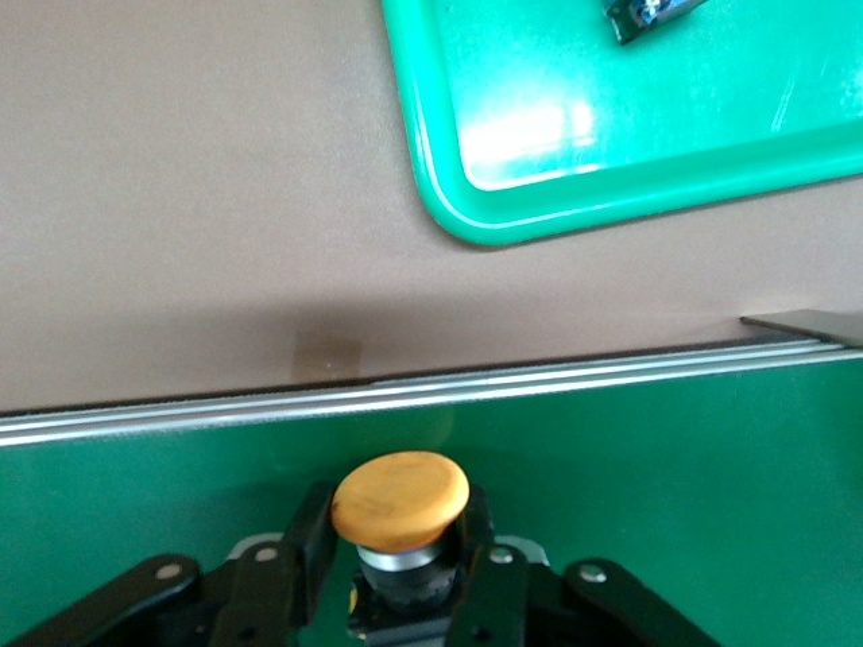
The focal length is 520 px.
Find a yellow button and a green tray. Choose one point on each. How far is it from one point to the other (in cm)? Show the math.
Yellow button: at (399, 499), depth: about 13.9 cm
Green tray: at (549, 128), depth: about 21.7 cm
Offset in the image plane: about 14.1 cm
Depth offset = 21.7 - 13.9 = 7.8 cm
Distance = sqrt(offset in the image plane^2 + depth offset^2) = sqrt(14.1^2 + 7.8^2) = 16.1 cm
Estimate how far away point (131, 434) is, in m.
0.162
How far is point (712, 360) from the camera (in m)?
0.176
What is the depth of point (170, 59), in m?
0.208
